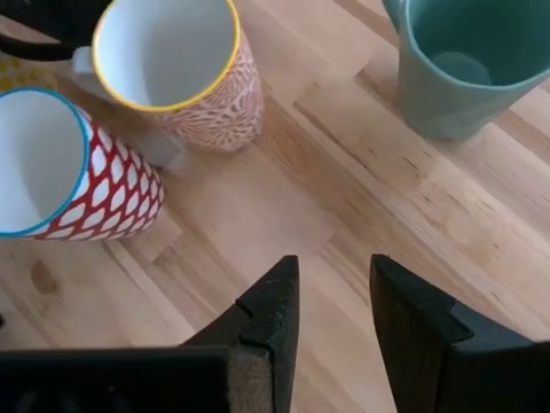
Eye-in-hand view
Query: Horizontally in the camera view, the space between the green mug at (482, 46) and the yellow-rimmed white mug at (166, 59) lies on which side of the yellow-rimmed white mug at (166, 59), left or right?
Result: right
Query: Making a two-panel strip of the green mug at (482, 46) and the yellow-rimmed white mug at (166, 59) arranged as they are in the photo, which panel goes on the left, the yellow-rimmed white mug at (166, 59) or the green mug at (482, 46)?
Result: the yellow-rimmed white mug
